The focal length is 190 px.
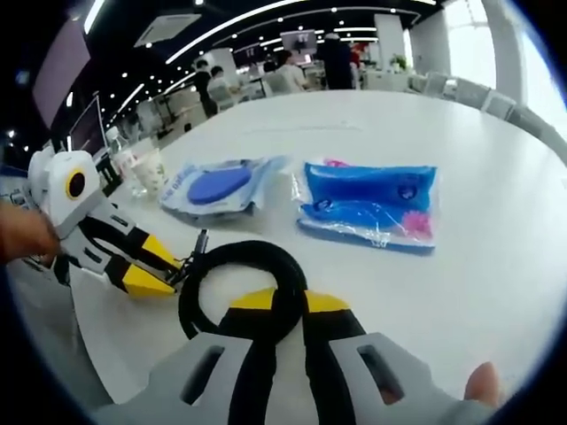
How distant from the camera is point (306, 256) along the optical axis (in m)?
0.153

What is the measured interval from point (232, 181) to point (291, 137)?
7.00 inches

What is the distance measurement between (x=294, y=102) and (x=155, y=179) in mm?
591

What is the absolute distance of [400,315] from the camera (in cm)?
9.6

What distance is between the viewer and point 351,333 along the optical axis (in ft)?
0.208

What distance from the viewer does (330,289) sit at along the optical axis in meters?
0.127

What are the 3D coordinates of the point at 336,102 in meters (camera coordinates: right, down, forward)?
(0.166, -0.367, 0.559)

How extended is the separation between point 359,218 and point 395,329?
0.100 meters

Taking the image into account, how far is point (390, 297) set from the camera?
0.356 feet

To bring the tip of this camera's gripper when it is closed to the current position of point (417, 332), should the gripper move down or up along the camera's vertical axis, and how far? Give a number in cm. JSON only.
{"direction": "down", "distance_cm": 2.8}

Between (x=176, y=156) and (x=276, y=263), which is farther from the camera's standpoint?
(x=176, y=156)

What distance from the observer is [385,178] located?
0.152 m

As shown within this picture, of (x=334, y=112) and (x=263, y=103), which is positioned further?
(x=263, y=103)

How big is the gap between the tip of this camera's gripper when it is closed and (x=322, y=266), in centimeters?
2.4

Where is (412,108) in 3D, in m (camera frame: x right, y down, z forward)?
(0.387, -0.312, 0.428)

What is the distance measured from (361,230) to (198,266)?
0.148 metres

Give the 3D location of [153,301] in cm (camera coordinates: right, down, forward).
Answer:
(-13.7, 9.5, 13.8)

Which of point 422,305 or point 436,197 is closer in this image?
point 422,305

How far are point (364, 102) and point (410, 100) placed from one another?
0.225 metres

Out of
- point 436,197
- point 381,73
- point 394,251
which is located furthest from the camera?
point 381,73

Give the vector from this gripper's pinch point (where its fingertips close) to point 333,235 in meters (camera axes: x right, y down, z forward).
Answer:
(0.029, -0.032, 0.035)

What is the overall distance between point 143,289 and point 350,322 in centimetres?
15.3

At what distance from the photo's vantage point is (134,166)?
0.815 ft

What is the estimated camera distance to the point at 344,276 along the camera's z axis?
131 mm

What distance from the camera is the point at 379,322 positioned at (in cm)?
9.8

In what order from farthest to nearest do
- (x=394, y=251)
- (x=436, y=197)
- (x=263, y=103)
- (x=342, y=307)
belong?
(x=263, y=103)
(x=436, y=197)
(x=394, y=251)
(x=342, y=307)

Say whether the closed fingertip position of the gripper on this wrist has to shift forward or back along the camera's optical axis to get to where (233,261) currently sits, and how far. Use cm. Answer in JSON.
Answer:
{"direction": "forward", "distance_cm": 3.3}
